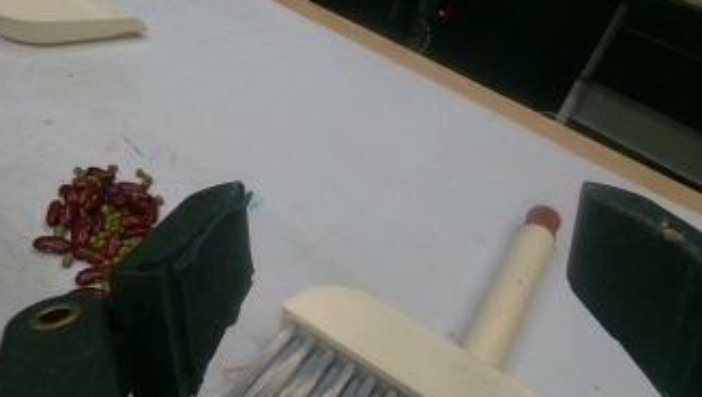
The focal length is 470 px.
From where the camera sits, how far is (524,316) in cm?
24.3

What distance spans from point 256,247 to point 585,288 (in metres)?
0.181

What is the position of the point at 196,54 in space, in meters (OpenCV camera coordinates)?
(-0.131, -0.123, 0.402)

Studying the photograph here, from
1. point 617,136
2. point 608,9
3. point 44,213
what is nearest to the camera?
point 44,213

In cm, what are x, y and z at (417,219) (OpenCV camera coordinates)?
(4.2, 1.3, 29.1)

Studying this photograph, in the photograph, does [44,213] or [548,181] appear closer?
[44,213]

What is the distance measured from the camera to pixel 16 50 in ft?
1.135

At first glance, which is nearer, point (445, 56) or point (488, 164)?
point (488, 164)

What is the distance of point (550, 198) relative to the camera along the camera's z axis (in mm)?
344

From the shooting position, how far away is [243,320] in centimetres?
21.0

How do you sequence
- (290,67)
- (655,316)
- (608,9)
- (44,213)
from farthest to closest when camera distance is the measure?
(608,9) > (290,67) > (44,213) > (655,316)

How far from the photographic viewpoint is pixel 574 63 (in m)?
1.543

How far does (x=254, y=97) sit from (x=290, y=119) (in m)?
0.038

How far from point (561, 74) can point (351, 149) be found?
4.929ft

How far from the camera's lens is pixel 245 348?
0.200 m

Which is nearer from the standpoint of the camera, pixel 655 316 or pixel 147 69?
pixel 655 316

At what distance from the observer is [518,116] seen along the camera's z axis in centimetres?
48.5

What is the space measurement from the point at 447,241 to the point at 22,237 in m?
0.219

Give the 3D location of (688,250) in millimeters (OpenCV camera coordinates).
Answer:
(52, 8, 70)

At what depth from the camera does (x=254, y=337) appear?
0.205m

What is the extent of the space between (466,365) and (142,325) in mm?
151

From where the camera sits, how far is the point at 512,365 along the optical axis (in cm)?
22.0

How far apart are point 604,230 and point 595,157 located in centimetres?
41.2
